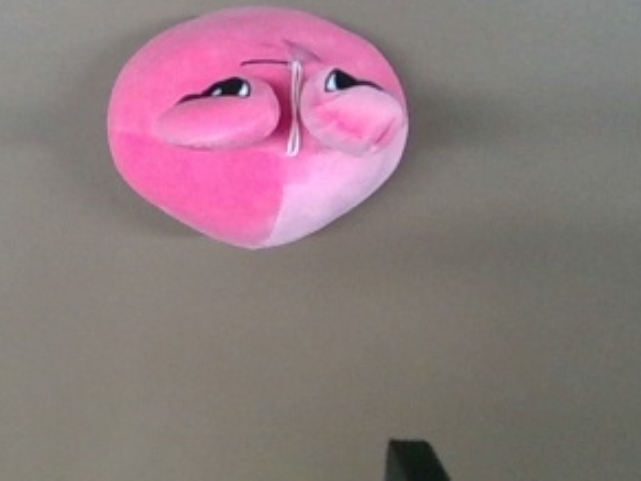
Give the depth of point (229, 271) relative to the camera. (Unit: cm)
Approximately 61.7 cm.

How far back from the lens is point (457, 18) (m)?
Its depth is about 0.577 m.

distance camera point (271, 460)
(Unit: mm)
Around 663 mm.

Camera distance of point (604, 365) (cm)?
Looks like 66.0 cm.

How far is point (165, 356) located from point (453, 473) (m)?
They're about 0.234 m apart.

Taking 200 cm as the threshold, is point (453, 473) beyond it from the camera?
No

